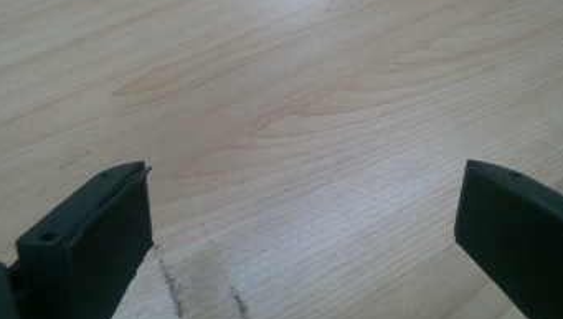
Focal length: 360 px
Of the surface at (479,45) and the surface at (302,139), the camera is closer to the surface at (302,139).
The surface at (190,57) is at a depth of 19 centimeters.
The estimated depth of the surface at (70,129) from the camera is 16 centimeters.
